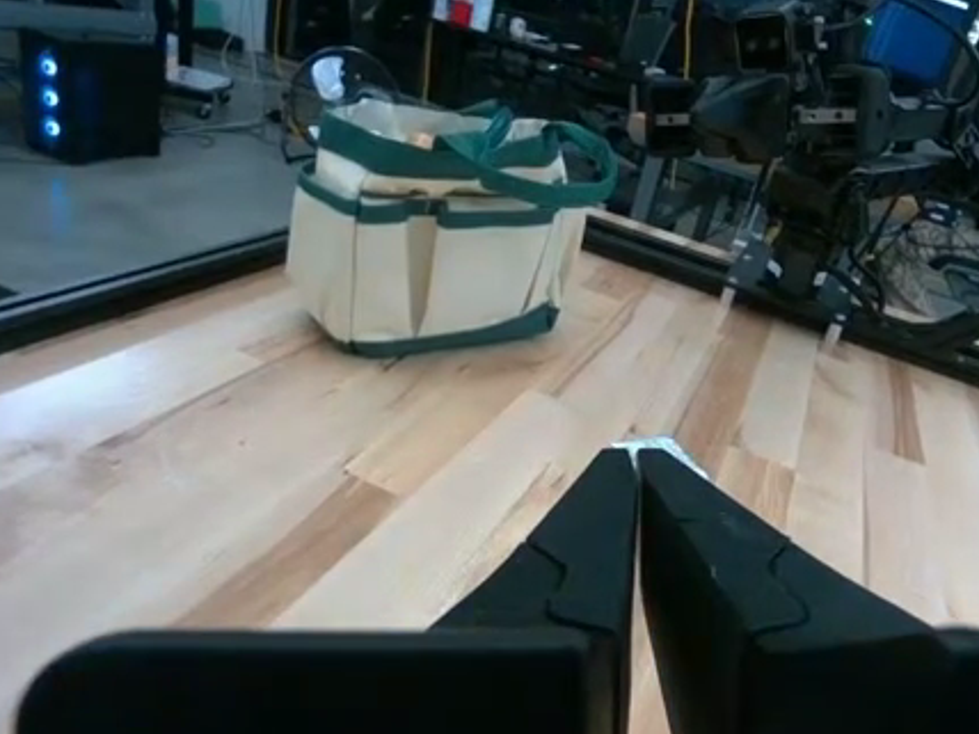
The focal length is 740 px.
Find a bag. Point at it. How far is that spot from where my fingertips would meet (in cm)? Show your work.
Where the fingertips would meet: pixel (638, 488), depth ≈ 11.0 cm
Bag: pixel (440, 204), depth ≈ 44.2 cm
Forward = object depth - fingertip depth = 44.2 - 11.0 = 33.2 cm
Right of the fingertips ≈ -8.7 cm
Down from the fingertips ≈ -11.1 cm
Total distance = √(forward² + right² + down²) = √(33.2² + (-8.7)² + (-11.1)²) = 36.1 cm
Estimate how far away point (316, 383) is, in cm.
44.6
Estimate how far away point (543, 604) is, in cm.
6.2
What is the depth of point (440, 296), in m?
0.480
